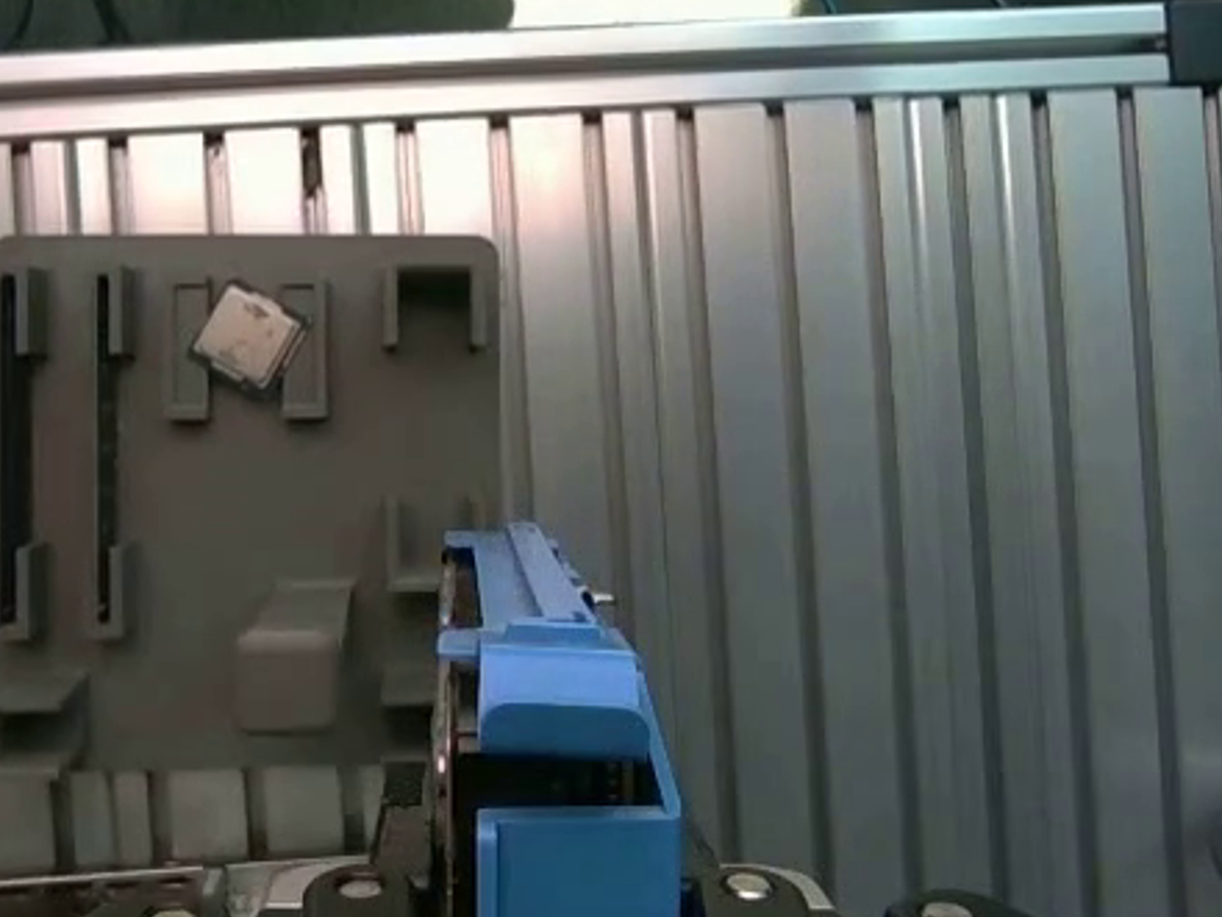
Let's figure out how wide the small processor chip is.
1.4 in
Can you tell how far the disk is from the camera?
4.6 in
